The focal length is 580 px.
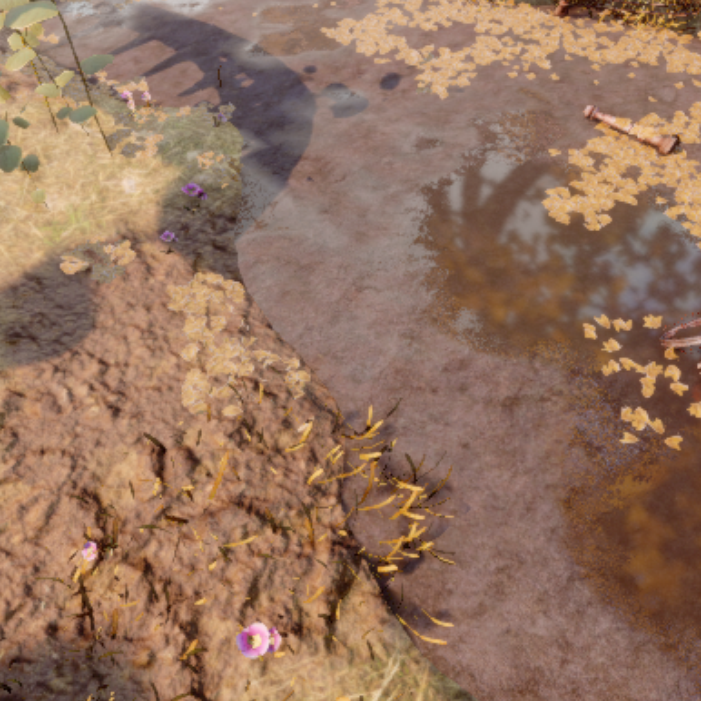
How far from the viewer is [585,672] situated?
385cm

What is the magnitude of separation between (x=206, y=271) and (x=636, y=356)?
4.13 m

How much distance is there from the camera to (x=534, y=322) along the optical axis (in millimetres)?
5506

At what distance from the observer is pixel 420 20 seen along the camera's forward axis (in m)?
8.90

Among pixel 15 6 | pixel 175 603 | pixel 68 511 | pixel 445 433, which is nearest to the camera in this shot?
pixel 175 603

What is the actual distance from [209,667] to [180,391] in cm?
213

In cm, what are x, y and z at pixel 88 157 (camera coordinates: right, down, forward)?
(-314, -231, 675)

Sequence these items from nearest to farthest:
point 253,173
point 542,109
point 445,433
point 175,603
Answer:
point 175,603
point 445,433
point 253,173
point 542,109

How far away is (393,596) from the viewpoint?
4.11 meters

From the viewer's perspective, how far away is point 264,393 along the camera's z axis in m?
4.71

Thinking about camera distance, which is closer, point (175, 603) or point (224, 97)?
point (175, 603)

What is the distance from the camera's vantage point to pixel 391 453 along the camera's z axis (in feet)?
15.6

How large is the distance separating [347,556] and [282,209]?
12.7 ft

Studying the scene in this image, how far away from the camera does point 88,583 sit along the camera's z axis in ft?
13.2

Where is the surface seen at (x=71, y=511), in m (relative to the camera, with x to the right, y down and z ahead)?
(-2.08, 1.19, 4.25)

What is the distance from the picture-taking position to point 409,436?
190 inches

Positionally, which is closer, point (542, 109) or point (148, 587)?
point (148, 587)

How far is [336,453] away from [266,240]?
261cm

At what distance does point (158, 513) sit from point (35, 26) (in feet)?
16.5

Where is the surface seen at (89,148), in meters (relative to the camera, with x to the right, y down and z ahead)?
(-3.16, -2.45, 6.84)

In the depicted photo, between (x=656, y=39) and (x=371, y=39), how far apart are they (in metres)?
4.09

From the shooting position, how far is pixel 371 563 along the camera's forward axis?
13.9ft

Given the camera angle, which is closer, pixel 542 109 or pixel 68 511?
pixel 68 511
